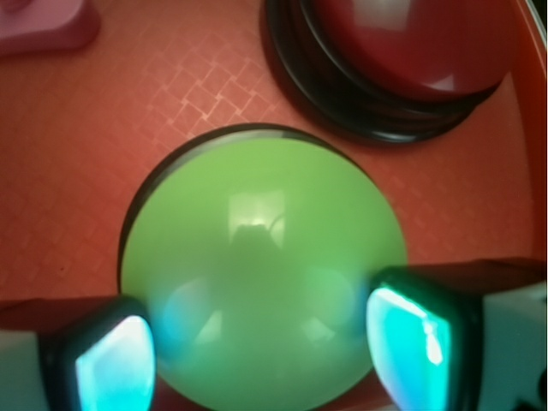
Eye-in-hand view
how far away is the surface at column 33, row 70 from the camera in this shot
I need it in m. Roughly is fine. Digits only.
0.09
Give me the direct distance from the surface at column 525, row 46 to the surface at column 33, row 70. I need it in m. Roughly is fine. Digits only.
0.19
delta depth the surface at column 525, row 46 vs the surface at column 184, row 372 in m? Roughly is fine. Digits only.
0.04
What is the distance between the camera and the surface at column 17, row 116 in m? Roughly is fine. Digits only.
0.09
is the camera less than 0.17 metres away from the surface at column 12, row 14
Yes.
